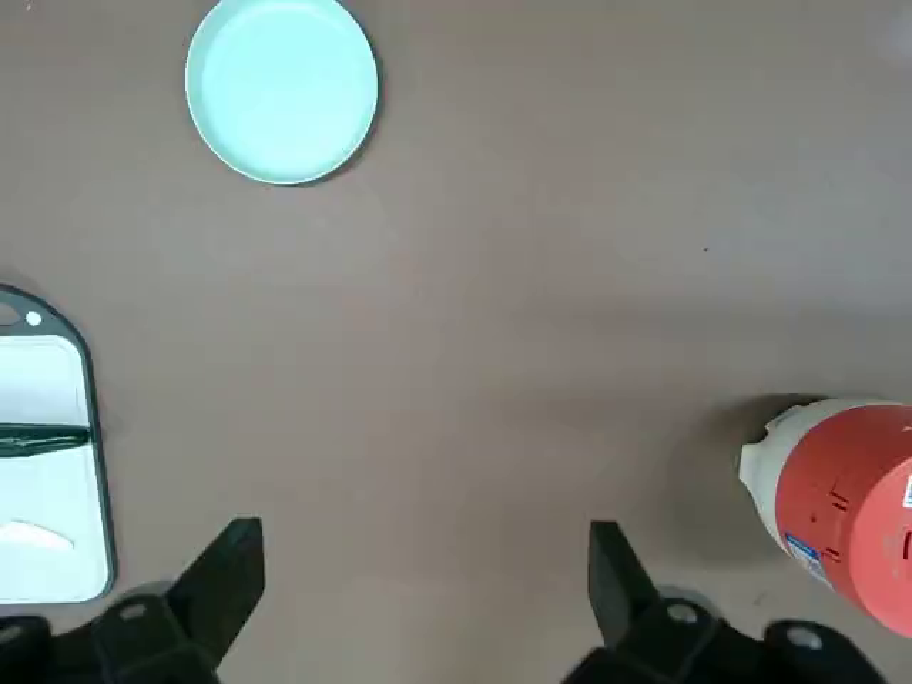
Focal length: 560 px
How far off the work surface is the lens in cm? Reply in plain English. It's 58.3 centimetres up.
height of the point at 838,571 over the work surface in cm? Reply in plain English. Its height is 17.1 centimetres.
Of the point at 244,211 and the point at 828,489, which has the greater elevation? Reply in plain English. It's the point at 828,489.
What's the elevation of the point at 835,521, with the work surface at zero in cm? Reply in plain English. Its height is 16.5 centimetres.
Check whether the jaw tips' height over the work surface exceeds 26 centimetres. yep
